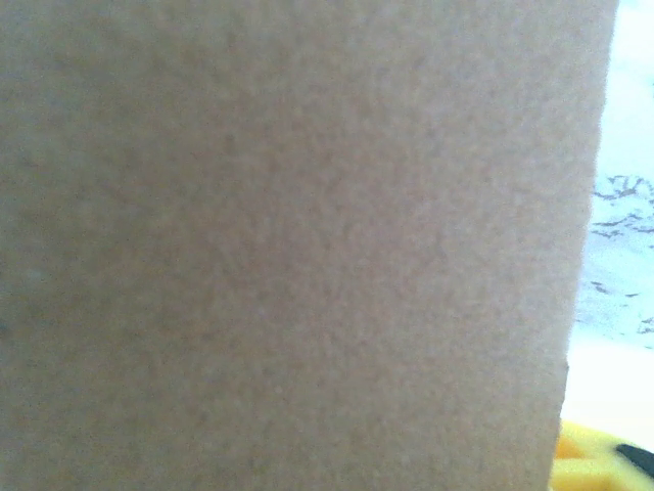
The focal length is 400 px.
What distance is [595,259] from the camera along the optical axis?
0.373 feet

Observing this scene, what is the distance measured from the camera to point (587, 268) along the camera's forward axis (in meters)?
0.117

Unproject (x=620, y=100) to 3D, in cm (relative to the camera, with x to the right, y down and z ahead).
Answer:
(7.1, -3.6, 9.6)

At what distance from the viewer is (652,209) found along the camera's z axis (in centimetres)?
9.9

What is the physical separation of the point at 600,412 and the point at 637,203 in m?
0.071

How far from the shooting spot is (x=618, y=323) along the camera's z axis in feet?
0.375

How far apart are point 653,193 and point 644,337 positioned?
4.0cm

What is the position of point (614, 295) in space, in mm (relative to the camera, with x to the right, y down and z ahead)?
(81, 13, 113)

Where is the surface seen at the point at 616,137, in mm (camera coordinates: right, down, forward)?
(72, -28, 100)

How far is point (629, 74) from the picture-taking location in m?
0.093

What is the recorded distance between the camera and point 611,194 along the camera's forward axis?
0.343 ft

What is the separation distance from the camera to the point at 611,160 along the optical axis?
0.102 meters

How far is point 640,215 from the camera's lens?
0.101 m

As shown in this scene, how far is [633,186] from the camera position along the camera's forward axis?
10.0 centimetres

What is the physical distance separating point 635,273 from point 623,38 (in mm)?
59
